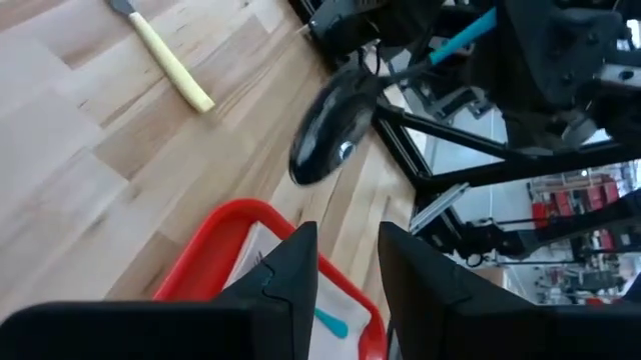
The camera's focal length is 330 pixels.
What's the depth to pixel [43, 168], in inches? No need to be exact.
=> approx. 9 in
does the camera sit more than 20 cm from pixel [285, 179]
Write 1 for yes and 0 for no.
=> 1
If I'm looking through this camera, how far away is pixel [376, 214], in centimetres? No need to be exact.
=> approx. 58 cm
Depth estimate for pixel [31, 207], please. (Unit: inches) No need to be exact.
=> approx. 9 in
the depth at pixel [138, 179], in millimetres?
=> approx. 291 mm
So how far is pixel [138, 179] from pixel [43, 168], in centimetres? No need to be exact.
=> approx. 7 cm
